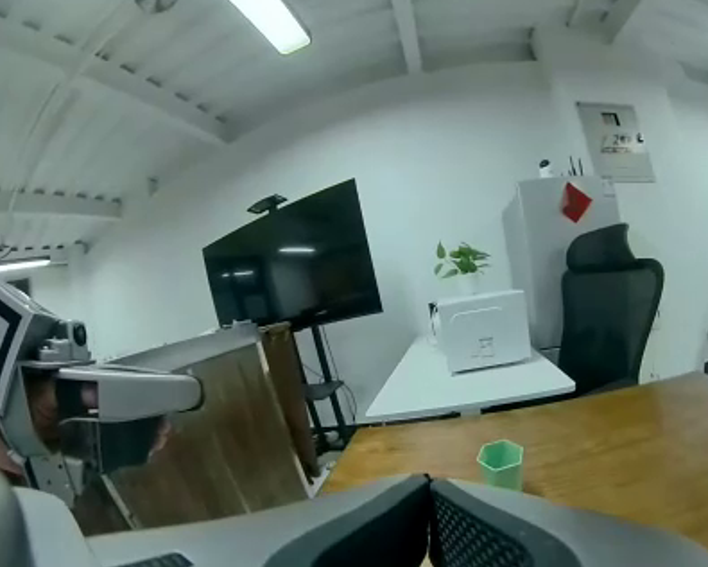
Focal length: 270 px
Measure how far the point at (x=217, y=212) and the point at (x=223, y=418) are from each other.
(1) 412 cm
(2) 211 cm
(3) 108 cm
Answer: 2
From the camera, how far is the point at (x=196, y=320)?
(1) 260 cm
(2) 502 cm
Answer: 1
Figure out whether the point at (x=398, y=106) or the point at (x=644, y=174) is nearer the camera.
(1) the point at (x=398, y=106)
(2) the point at (x=644, y=174)
Answer: 2
Between the point at (x=427, y=201) and the point at (x=196, y=320), what's the distance?
(1) 66 cm
(2) 233 cm
(3) 153 cm
(4) 100 cm
Answer: 2
